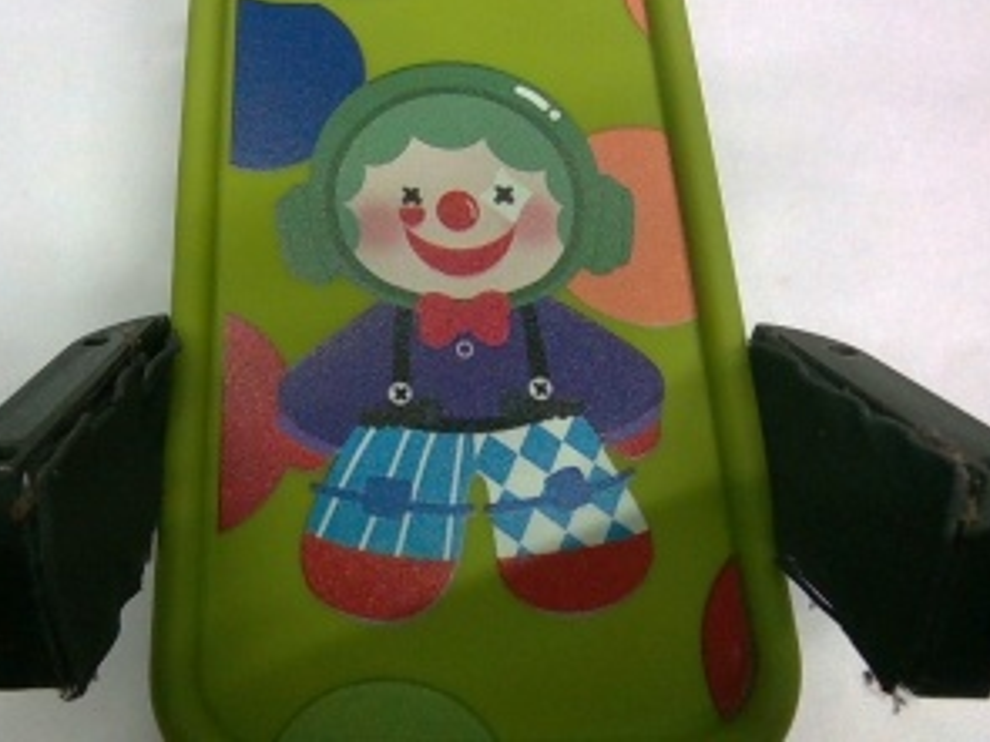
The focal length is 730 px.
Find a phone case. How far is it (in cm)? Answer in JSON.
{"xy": [464, 555], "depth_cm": 8.2}
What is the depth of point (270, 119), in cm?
9.7
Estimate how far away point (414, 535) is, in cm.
8.2
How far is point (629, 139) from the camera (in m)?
0.10
